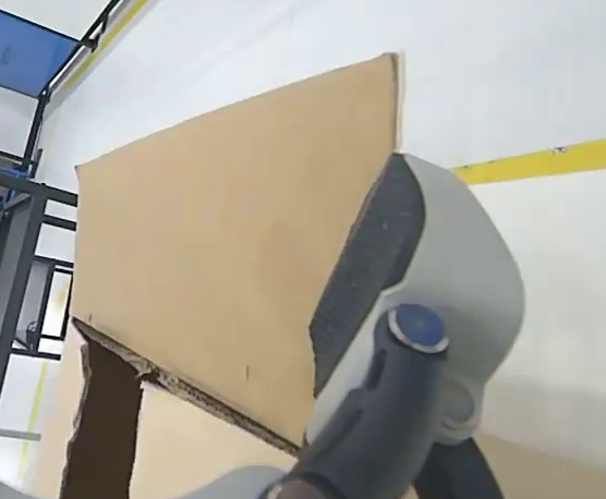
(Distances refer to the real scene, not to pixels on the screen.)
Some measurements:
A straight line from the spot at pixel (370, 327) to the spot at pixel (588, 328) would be 9 inches long.
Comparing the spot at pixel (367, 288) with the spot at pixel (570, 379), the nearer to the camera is the spot at pixel (367, 288).
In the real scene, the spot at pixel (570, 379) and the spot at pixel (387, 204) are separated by 9 inches, point to point.
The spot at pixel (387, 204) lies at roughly 4 inches from the camera.
